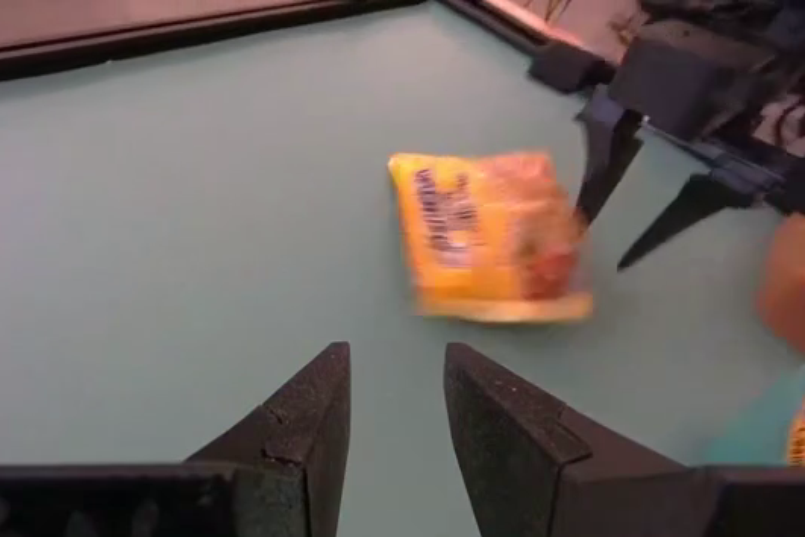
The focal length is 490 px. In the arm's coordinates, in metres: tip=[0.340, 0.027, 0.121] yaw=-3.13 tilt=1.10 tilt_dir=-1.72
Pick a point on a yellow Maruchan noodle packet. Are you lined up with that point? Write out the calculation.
Yellow Maruchan noodle packet: pixel (490, 222)
Where the gripper would land if lowered straight down: (287, 525)
Error right in the image ≈ 0.098 m
Error up in the image ≈ 0.162 m
Image right, in the arm's axes = (cos(yaw), sin(yaw)) = (cos(-3.13), sin(-3.13)) = (-1.000, -0.012)
Image up, in the arm's axes = (-sin(yaw), cos(yaw)) = (0.012, -1.000)
Move = error right × image right + error up × image up = 0.098 × (-1.000, -0.012) + 0.162 × (0.012, -1.000) = (-0.096, -0.163) m
Goal = tip + move = (0.340, 0.027) + (-0.096, -0.163) = (0.244, -0.136) m
Length of the move = √((-0.096)² + (-0.163)²) = 0.189 m
Lined up (within 0.02 m)? 0.189 ≥ 0.02, so no
